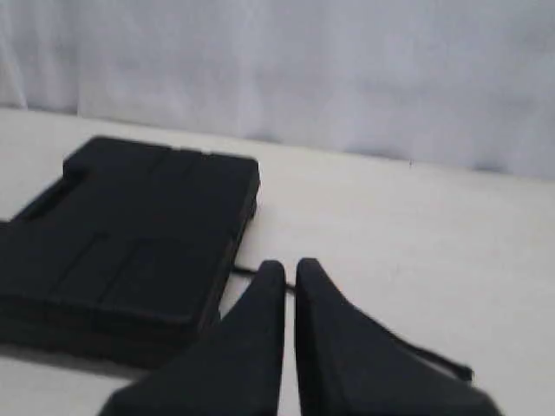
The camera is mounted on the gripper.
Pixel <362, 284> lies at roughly 42.7 cm from the camera.
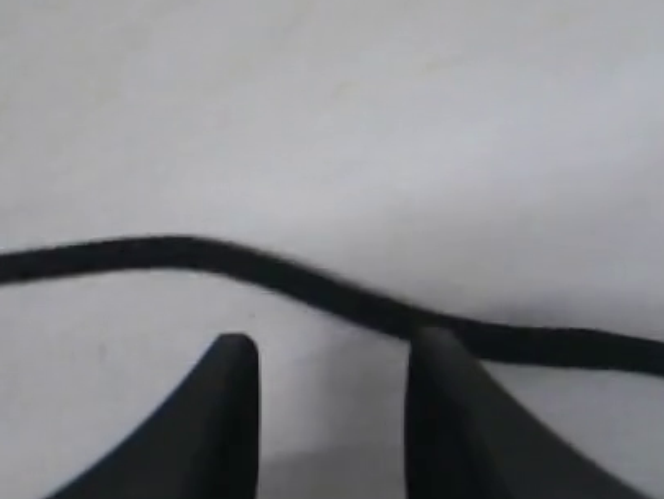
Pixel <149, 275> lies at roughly 17.0 cm from the camera.
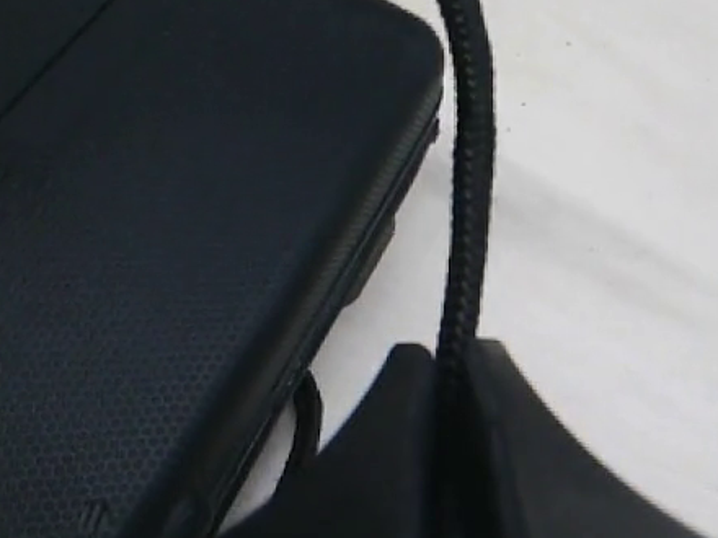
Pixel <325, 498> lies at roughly 7.6 cm from the camera.
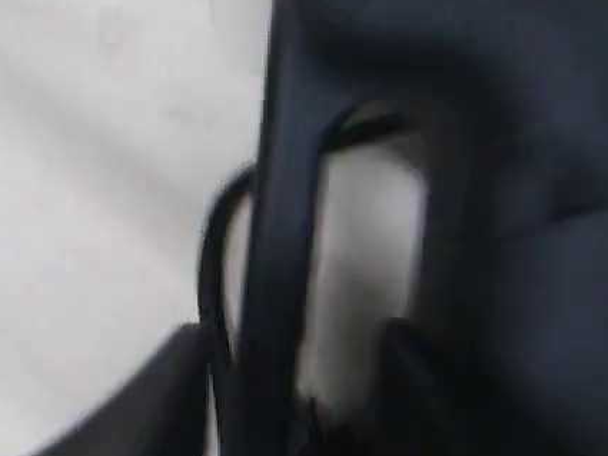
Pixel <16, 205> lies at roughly 22.8 cm from the camera.
